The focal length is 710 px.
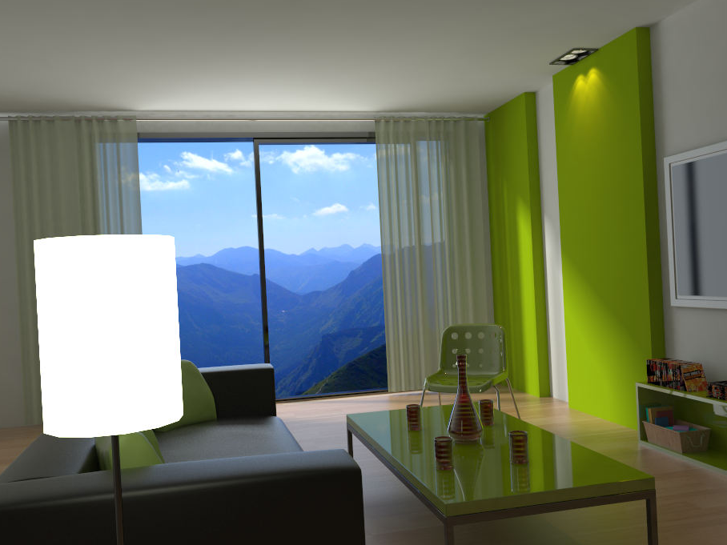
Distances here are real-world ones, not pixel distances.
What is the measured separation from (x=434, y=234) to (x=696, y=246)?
2870 mm

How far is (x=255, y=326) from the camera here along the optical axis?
12.6 meters

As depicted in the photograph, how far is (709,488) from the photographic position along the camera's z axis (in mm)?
3478

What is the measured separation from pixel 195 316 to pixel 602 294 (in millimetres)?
8614

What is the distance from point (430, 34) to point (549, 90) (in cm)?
179

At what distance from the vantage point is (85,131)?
602 cm

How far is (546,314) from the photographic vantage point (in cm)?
613

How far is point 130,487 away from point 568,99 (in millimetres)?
4592

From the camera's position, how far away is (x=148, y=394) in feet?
4.72

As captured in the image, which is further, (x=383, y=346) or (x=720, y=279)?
(x=383, y=346)

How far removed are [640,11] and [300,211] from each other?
352 inches

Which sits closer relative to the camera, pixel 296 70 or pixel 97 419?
pixel 97 419

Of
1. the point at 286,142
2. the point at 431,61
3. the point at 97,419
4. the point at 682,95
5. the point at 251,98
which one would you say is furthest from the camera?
the point at 286,142

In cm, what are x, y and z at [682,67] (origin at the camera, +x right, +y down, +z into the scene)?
(193, -124, 429)

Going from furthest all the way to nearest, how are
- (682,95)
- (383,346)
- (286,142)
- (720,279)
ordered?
(383,346), (286,142), (682,95), (720,279)

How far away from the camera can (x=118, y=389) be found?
1.40m

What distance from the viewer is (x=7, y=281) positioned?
19.7ft

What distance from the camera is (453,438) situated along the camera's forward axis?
322 cm

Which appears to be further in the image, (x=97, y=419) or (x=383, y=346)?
(x=383, y=346)

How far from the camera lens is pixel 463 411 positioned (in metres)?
3.21

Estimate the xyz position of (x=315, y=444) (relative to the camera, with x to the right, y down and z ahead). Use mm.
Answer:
(-329, 1169, 4814)

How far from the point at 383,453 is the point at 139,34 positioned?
2843 mm

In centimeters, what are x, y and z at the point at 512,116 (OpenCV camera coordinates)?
(133, -140, 637)
